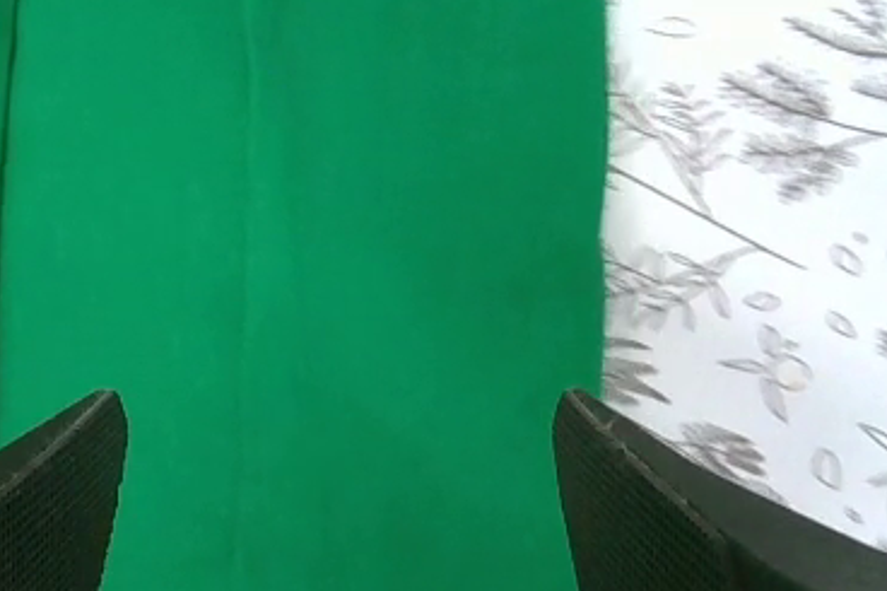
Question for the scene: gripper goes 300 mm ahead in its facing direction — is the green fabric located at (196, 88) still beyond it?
No
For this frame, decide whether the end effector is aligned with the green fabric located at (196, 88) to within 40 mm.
No
